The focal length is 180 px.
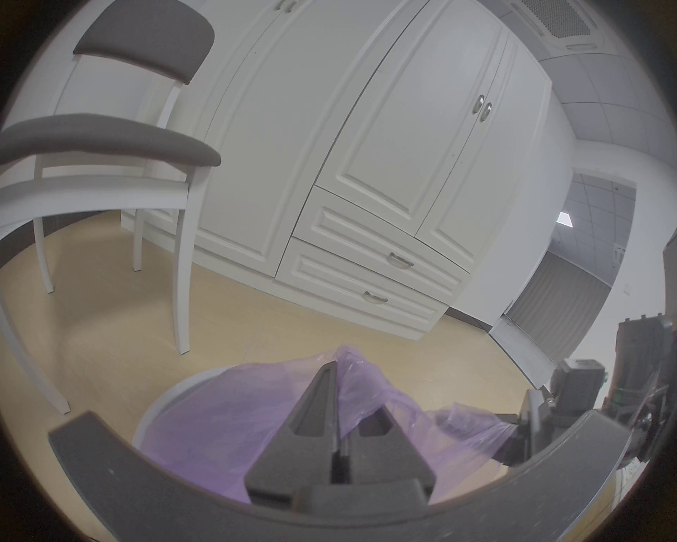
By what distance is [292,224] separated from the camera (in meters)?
0.583

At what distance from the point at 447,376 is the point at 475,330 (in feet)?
4.179

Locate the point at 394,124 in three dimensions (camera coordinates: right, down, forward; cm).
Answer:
(17.8, -46.5, 46.3)

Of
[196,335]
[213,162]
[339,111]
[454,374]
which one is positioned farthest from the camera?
[454,374]

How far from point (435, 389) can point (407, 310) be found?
14.42 inches

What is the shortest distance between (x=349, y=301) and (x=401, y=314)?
256 millimetres

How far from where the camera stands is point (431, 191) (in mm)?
569

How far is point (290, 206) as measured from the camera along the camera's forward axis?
21.93 inches

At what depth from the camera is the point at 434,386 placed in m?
0.639

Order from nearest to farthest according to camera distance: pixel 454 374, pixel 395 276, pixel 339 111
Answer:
pixel 339 111, pixel 395 276, pixel 454 374

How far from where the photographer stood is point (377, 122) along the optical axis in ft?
1.508

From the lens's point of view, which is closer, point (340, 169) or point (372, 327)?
point (340, 169)

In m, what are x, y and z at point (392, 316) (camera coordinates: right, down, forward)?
(0.251, 0.203, 0.796)

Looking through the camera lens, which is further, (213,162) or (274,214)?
(274,214)

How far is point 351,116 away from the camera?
1.469 feet

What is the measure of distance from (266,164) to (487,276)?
1.928 meters

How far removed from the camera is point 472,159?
0.518 m

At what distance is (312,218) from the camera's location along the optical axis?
0.578 m

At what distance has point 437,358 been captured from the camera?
0.842 metres

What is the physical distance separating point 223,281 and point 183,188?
0.511 metres

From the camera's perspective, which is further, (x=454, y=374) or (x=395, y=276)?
(x=454, y=374)

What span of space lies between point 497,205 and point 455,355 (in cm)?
88.4

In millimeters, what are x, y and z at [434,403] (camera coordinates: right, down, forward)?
(369, 497, 548)
